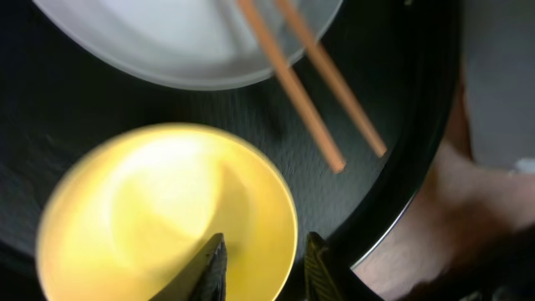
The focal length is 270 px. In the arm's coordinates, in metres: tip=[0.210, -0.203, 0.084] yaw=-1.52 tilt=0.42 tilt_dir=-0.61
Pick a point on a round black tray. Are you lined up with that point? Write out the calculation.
Round black tray: at (73, 101)
Where the gripper would land: (231, 186)
Offset right in the image ~ -0.089 m
Offset up in the image ~ 0.053 m
Image right, in the arm's axes = (cos(yaw), sin(yaw)) = (cos(-1.52), sin(-1.52)) = (0.051, -0.999)
Image up, in the arm's axes = (-sin(yaw), cos(yaw)) = (0.999, 0.051)
Move = offset right * image right + offset up * image up = -0.089 * (0.051, -0.999) + 0.053 * (0.999, 0.051) = (0.048, 0.092) m
Target = tip + move = (0.210, -0.203) + (0.048, 0.092) = (0.258, -0.111) m
Length of the move = sqrt(0.048**2 + 0.092**2) = 0.104 m
Lined up (within 0.02 m)? 0.104 >= 0.02, so no
